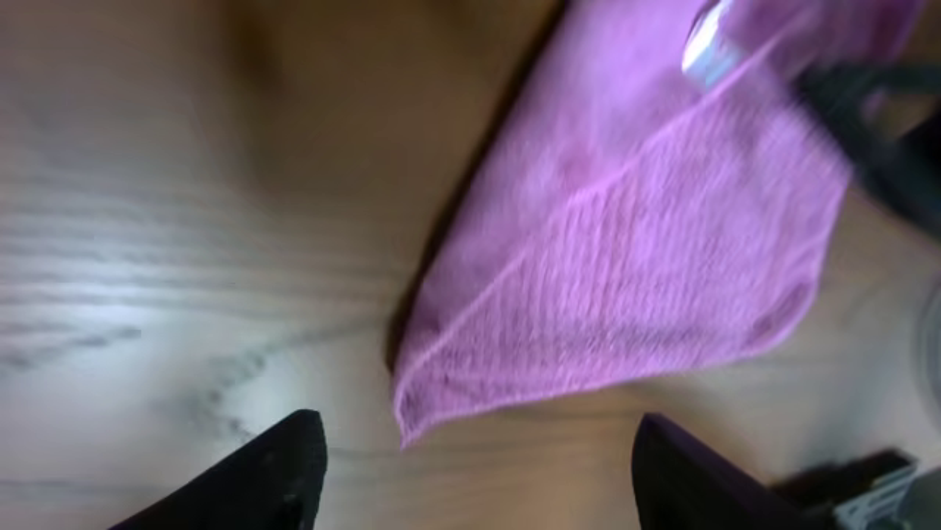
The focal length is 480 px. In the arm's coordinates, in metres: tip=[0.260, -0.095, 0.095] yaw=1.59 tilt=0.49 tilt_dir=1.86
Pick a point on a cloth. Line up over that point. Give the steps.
Cloth: pixel (625, 267)
Spot straight below the gripper: (348, 272)
Error right in the picture ≈ 0.137 m
Error up in the picture ≈ -0.017 m
Picture right, in the arm's axes = (cos(yaw), sin(yaw)) = (cos(1.59), sin(1.59)) = (-0.019, 1.000)
Picture up, in the arm's axes = (-sin(yaw), cos(yaw)) = (-1.000, -0.019)
Move = error right × picture right + error up × picture up = 0.137 × (-0.019, 1.000) + (-0.017) × (-1.000, -0.019) = (0.014, 0.137) m
New position = tip + move = (0.260, -0.095) + (0.014, 0.137) = (0.274, 0.042) m
Length of the move = √(0.014² + 0.137²) = 0.138 m
Lined up to begin with (within 0.02 m)? 0.138 ≥ 0.02, so no
